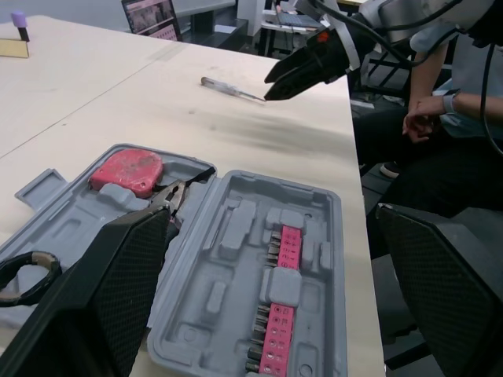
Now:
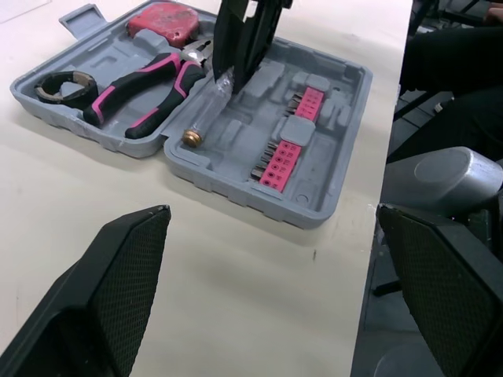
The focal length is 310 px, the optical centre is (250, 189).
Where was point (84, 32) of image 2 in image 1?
[43, 201]
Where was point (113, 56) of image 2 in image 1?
[76, 217]
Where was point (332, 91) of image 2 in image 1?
[306, 222]
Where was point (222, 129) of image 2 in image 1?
[206, 299]
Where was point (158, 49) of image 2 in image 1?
[125, 205]
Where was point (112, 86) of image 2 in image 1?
hidden
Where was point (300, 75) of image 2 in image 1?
[273, 213]
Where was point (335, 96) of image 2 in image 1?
[311, 229]
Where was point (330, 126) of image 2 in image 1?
[314, 268]
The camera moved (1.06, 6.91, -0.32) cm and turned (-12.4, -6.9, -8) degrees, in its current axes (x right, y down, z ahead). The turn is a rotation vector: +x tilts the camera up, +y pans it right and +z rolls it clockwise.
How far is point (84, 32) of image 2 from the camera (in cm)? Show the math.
Same point in image 1: (43, 201)
Lens distortion: small
Corrected for the turn = (43, 201) rotated by (12.4, 6.9, 8) degrees = (94, 110)
Shift in y = 110 − 32 = 78 px
Pixels from centre = 110 − 189 = -79 px
Depth = (focal length × move down − pixels from centre × move ahead) / shift = (310 × 6.91 − (-79) × (-0.32)) / 78 = (2142.1 − 25.28) / 78 = 2116.82 / 78 = 27.1 cm
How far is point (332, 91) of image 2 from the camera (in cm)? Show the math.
Same point in image 1: (306, 222)
Lens distortion: small
Corrected for the turn = (306, 222) rotated by (12.4, 6.9, 8) degrees = (345, 165)
Shift in y = 165 − 91 = 74 px
Pixels from centre = 165 − 189 = -24 px
Depth = (focal length × move down − pixels from centre × move ahead) / shift = (310 × 6.91 − (-24) × (-0.32)) / 74 = (2142.1 − 7.68) / 74 = 2134.42 / 74 = 28.8 cm
